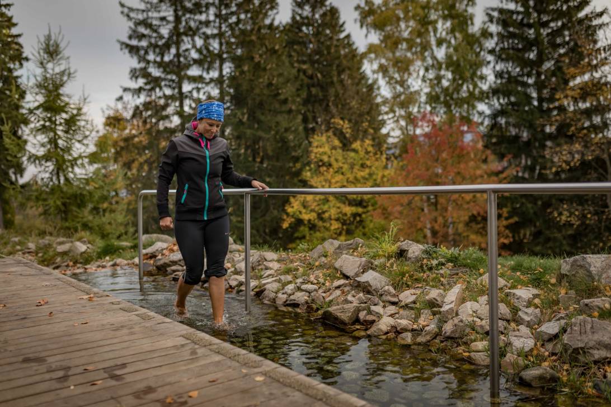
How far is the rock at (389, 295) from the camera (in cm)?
478.9
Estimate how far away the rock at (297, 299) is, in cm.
530.5
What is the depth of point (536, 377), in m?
3.057
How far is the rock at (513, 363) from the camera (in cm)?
329.5
